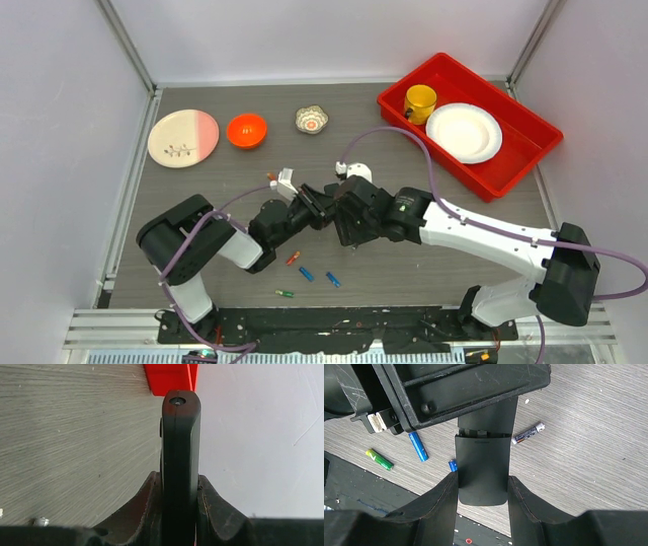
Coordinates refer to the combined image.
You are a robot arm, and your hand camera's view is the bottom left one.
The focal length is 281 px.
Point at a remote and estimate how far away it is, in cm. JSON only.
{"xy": [181, 437], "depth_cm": 9.0}
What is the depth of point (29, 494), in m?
0.198
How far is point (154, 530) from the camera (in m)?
0.076
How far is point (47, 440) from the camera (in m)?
0.218
